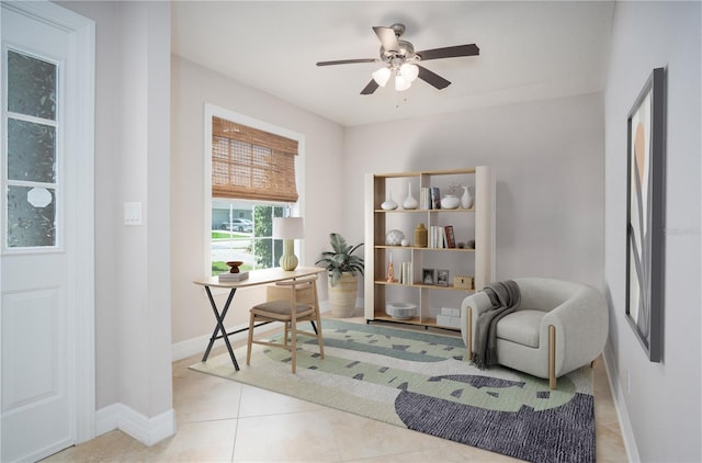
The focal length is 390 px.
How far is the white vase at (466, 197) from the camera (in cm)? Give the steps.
Edges: (467, 186), (467, 209)
Actual size ≈ 25.6 cm
Apparent size = 209 - 186 = 23 px
Distance = focal length × actual size / apparent size = 390 × 25.6 / 23 = 434.1 cm
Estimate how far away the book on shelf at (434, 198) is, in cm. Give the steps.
Edges: (434, 186), (435, 209)
Actual size ≈ 25.4 cm
Apparent size = √((435 - 434)² + (209 - 186)²) = 23 px
Distance = focal length × actual size / apparent size = 390 × 25.4 / 23 = 430.7 cm
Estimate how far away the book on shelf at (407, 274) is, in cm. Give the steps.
Edges: (407, 261), (406, 284)
Actual size ≈ 27.3 cm
Apparent size = √((407 - 406)² + (284 - 261)²) = 23 px
Distance = focal length × actual size / apparent size = 390 × 27.3 / 23 = 462.9 cm
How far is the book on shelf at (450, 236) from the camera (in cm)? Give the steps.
Edges: (448, 225), (451, 248)
Actual size ≈ 26.4 cm
Apparent size = √((451 - 448)² + (248 - 225)²) = 23 px
Distance = focal length × actual size / apparent size = 390 × 26.4 / 23 = 447.7 cm
